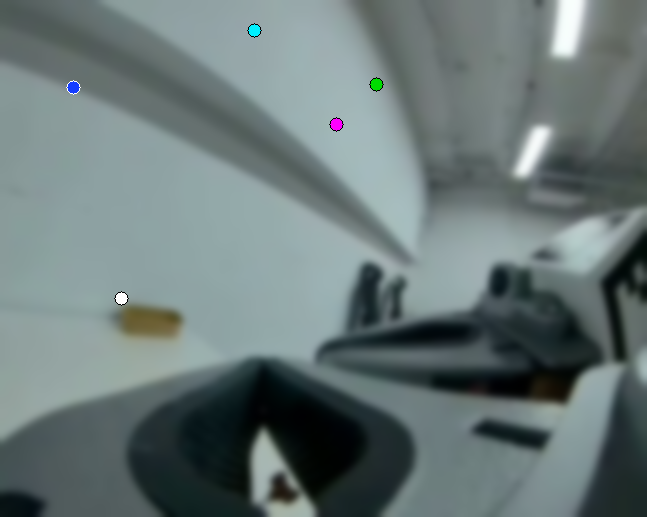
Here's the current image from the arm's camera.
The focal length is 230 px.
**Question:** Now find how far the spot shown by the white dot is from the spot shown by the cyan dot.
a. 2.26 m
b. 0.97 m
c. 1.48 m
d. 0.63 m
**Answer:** b

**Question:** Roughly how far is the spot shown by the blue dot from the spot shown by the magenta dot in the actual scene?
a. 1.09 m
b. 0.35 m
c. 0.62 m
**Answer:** a

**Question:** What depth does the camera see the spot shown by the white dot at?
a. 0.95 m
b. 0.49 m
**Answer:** b

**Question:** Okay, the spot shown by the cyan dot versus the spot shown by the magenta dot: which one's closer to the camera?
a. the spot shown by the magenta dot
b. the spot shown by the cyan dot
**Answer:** b

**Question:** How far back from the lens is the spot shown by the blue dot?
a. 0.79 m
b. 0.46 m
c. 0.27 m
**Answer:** c

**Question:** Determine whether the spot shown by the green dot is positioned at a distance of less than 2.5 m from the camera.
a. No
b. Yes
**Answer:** b

